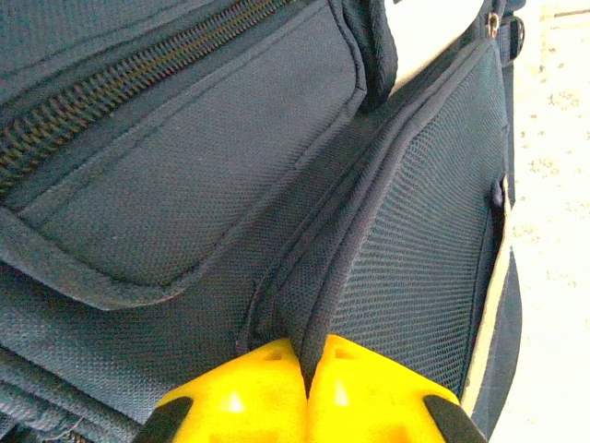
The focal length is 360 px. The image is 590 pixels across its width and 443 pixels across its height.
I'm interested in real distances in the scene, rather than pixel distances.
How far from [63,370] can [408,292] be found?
0.100 m

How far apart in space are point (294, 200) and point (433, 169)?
0.177 feet

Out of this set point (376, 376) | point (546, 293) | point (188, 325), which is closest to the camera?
point (376, 376)

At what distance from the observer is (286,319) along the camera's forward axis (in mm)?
89

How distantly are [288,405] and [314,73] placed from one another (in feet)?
0.344

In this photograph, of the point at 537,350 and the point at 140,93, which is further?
the point at 537,350

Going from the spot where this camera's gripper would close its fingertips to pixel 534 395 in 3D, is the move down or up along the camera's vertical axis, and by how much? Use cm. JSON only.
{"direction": "down", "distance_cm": 24.2}

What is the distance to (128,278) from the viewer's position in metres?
0.085

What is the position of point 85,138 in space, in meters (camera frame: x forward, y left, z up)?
(0.080, 0.048, 0.018)

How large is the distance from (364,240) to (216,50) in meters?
0.068

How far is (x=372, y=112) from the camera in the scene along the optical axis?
0.146m

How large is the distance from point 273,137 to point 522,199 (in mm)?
621

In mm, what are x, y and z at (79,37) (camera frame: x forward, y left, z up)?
(79, 48, 41)

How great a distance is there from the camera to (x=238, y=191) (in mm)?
106

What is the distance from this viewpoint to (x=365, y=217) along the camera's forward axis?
0.328ft

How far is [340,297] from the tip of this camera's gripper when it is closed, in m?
0.018

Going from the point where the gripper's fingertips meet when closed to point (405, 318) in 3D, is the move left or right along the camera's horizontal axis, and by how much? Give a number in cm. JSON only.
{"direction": "right", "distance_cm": 3.4}

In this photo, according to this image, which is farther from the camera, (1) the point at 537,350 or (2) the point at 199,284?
(1) the point at 537,350

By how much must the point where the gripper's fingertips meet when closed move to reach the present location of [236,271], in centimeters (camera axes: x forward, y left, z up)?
(1.4, 2.0, 2.0)

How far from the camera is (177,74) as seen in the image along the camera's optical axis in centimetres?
9.4

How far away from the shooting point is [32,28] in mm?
73

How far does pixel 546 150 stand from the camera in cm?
58.9

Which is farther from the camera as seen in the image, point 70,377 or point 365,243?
point 365,243

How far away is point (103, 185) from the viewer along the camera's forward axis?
0.268 feet

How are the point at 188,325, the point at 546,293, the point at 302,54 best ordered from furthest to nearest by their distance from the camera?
the point at 546,293, the point at 302,54, the point at 188,325

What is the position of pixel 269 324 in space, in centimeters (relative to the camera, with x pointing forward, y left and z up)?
(10.0, 0.8, -2.8)
